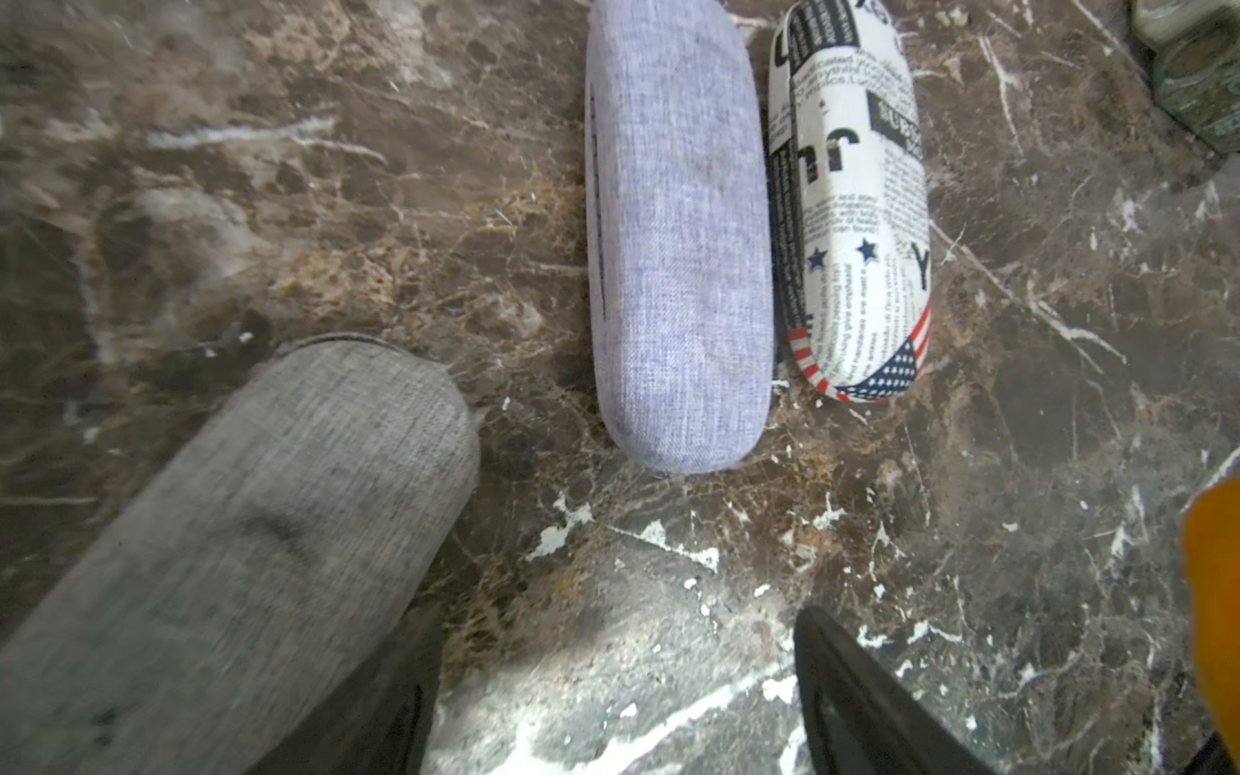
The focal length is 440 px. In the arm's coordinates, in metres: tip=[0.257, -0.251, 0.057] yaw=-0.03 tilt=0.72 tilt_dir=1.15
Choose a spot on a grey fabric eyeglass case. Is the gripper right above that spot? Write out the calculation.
Grey fabric eyeglass case: at (682, 318)
Going straight down, the gripper lands at: (568, 582)
Offset right in the image ≈ 0.023 m
Offset up in the image ≈ 0.072 m
Image right, in the arm's axes = (cos(yaw), sin(yaw)) = (cos(-0.03), sin(-0.03)) = (1.000, -0.030)
Image up, in the arm's axes = (-sin(yaw), cos(yaw)) = (0.030, 1.000)
Move = offset right · image right + offset up · image up = 0.023 · (1.000, -0.030) + 0.072 · (0.030, 1.000) = (0.025, 0.071) m
Target = tip + move = (0.257, -0.251) + (0.025, 0.071) = (0.282, -0.180) m
Distance to move = √(0.025² + 0.071²) = 0.075 m
Lined up (within 0.02 m)? 0.075 ≥ 0.02, so no
